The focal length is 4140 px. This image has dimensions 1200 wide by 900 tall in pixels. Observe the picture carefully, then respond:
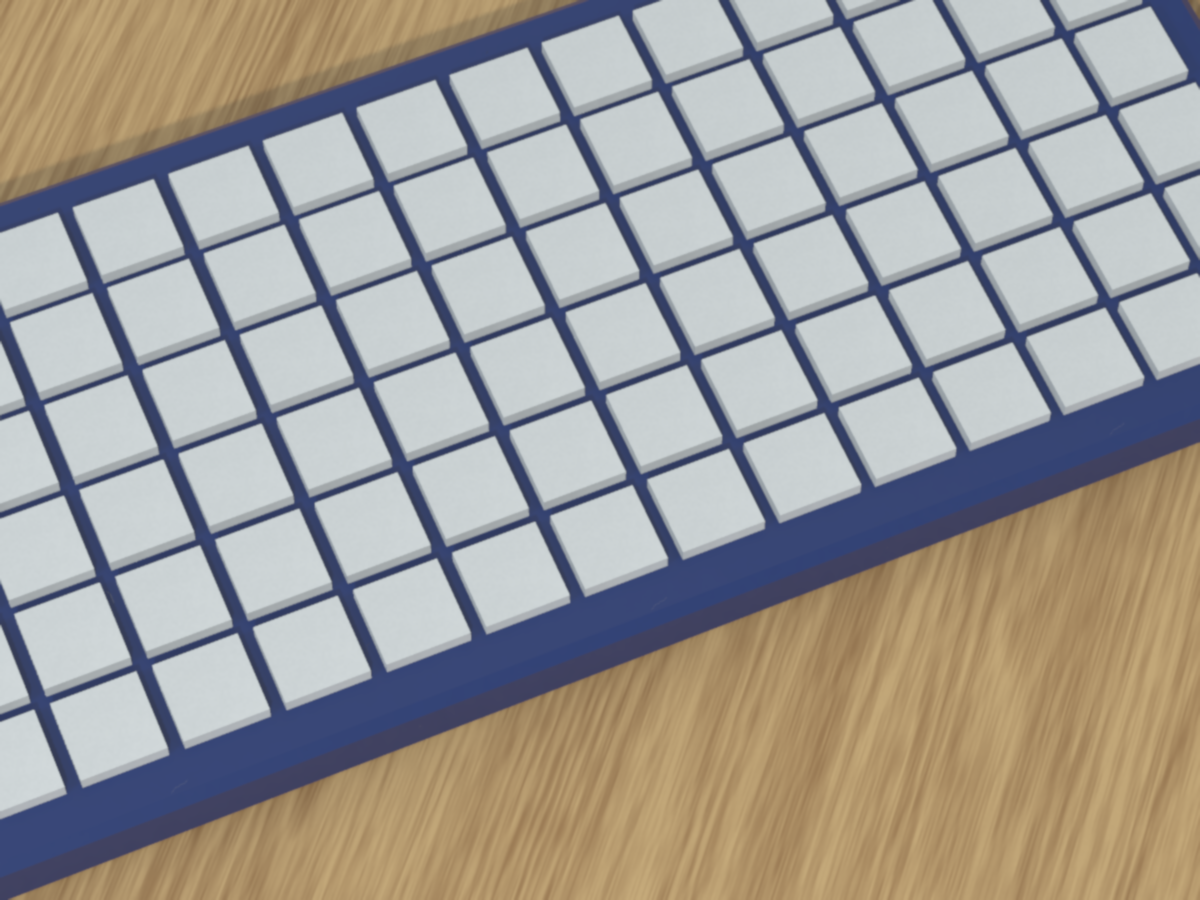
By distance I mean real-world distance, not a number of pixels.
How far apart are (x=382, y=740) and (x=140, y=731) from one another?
0.043 m

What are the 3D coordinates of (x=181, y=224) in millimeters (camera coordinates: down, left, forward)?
(-42, 78, 776)

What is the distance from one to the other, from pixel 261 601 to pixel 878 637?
0.112 metres

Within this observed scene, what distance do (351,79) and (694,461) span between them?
114 mm

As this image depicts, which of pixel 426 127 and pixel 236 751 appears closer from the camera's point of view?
pixel 236 751

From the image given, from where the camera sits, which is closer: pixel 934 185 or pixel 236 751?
pixel 236 751

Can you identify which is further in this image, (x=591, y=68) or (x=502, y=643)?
(x=591, y=68)

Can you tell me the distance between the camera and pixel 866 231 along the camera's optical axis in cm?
77.2

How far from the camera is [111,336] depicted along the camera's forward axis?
764 mm

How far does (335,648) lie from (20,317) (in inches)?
3.63

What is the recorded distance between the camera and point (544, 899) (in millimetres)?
725

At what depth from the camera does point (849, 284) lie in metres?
0.766

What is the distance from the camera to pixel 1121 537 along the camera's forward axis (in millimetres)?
760

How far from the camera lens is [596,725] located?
742mm

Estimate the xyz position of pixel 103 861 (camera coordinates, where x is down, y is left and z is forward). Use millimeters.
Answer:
(72, 87, 726)

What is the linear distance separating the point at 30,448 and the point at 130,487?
0.020 m

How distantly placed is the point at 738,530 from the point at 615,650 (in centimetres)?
3.1

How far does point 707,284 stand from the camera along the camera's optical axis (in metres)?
0.766

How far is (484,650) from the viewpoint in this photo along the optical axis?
2.405 ft

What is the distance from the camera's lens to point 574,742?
740 mm

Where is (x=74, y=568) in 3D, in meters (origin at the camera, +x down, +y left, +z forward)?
(0.021, 0.094, 0.737)
